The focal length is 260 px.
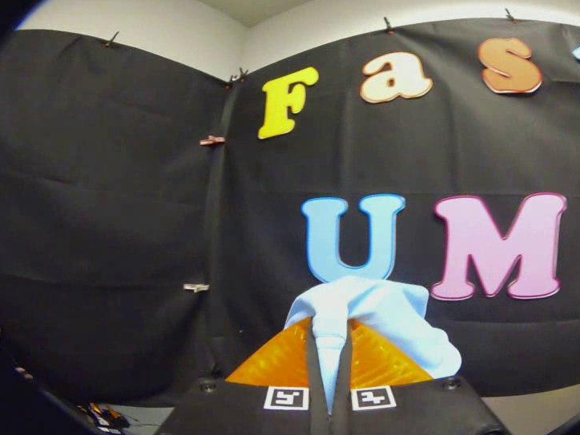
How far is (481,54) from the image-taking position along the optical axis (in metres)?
0.51

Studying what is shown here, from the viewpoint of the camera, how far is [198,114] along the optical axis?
1166mm

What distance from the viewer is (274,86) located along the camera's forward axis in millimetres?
1066

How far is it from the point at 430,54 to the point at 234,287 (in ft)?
4.16

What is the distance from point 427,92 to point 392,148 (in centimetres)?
24.5

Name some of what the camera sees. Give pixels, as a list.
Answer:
- black cloth wall [94, 229]

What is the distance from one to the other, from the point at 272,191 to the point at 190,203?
0.40 m

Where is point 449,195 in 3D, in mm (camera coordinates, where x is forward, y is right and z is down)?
(591, 411, -65)

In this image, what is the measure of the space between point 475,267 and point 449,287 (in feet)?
0.30

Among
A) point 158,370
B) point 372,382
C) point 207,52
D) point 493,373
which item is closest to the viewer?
point 372,382

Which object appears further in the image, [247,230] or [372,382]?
[247,230]

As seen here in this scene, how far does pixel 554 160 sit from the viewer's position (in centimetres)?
39.4

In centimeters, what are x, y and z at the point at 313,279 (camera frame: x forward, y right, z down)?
(83.0, 7.2, 23.0)

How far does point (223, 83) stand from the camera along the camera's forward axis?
4.238ft

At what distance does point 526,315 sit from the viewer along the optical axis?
0.41 meters

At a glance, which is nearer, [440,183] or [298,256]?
[440,183]

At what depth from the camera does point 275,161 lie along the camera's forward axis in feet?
3.24

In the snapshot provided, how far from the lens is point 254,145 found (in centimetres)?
108.0
